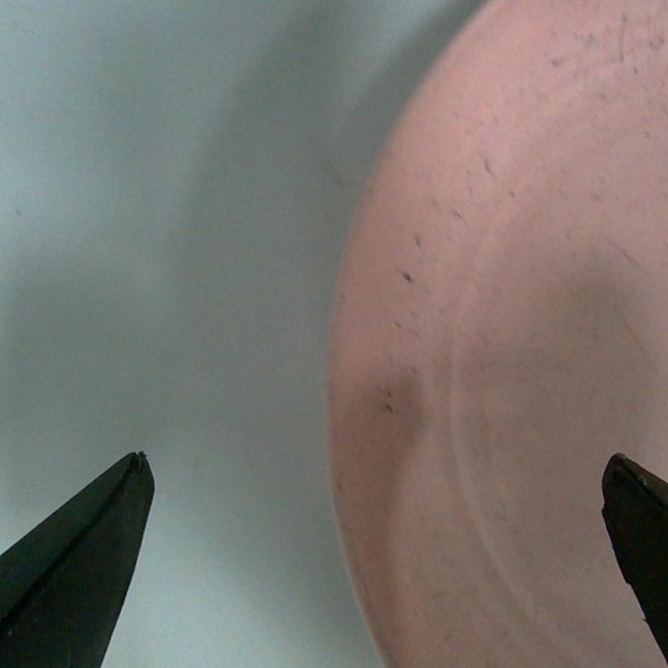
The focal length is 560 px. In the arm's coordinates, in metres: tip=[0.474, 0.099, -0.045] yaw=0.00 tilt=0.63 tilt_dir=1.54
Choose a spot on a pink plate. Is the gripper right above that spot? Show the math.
Pink plate: pixel (568, 350)
Spot straight below the gripper: (345, 443)
Gap right in the picture: about 0.056 m
Gap up in the picture: about 0.024 m
Picture right, in the arm's axes = (cos(yaw), sin(yaw)) = (cos(0.00), sin(0.00)) = (1.000, 0.000)
Picture up, in the arm's axes = (-sin(yaw), cos(yaw)) = (0.000, 1.000)
Move = gap right * picture right + gap up * picture up = 0.056 * (1.000, 0.000) + 0.024 * (0.000, 1.000) = (0.056, 0.024) m
Goal = tip + move = (0.474, 0.099) + (0.056, 0.024) = (0.530, 0.123) m
Distance to move = sqrt(0.056^2 + 0.024^2) = 0.061 m
Lined up (within 0.02 m)? 0.061 >= 0.02, so no
